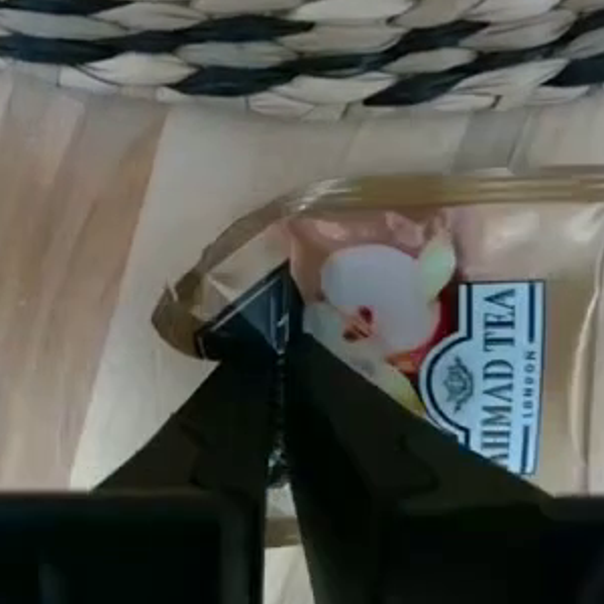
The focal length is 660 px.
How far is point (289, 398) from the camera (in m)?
0.090
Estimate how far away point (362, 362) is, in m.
0.093
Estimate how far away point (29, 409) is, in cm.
9.5
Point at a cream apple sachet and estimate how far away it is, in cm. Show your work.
Position in the image: (443, 265)
Edges: (178, 282), (592, 332)
Span in pixels = √((592 − 178)² + (332 − 282)²) = 417 px
Physical span ≈ 5.8 cm
Distance from the camera = focal length × physical span ÷ span in pixels = 660 × 5.8 ÷ 417 = 9.2 cm
